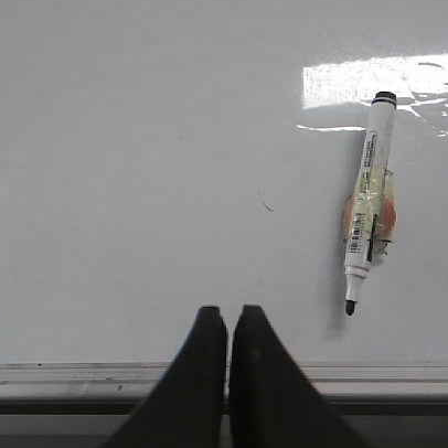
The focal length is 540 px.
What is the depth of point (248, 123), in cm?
37.1
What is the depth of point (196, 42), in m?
0.40
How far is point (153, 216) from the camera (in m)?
0.35
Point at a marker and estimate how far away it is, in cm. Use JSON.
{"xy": [368, 193], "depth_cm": 32.1}
